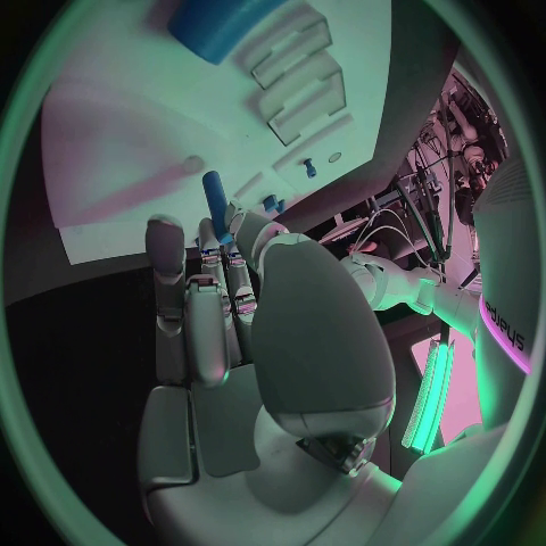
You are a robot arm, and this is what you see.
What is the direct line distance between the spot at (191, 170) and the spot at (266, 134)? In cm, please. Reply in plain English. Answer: The direct distance between the spot at (191, 170) and the spot at (266, 134) works out to 8.1 cm.
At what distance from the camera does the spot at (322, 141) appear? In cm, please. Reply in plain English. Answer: The distance from the camera to the spot at (322, 141) is 15.6 cm.
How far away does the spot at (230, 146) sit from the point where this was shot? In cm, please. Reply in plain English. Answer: In this image, the depth of the spot at (230, 146) is roughly 12.8 cm.
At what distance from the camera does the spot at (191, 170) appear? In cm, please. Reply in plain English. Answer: In this image, the depth of the spot at (191, 170) is roughly 13.1 cm.
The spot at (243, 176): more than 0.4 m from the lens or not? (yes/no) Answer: no
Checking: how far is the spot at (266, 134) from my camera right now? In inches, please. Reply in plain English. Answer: The spot at (266, 134) lies at roughly 5.2 in from the camera.
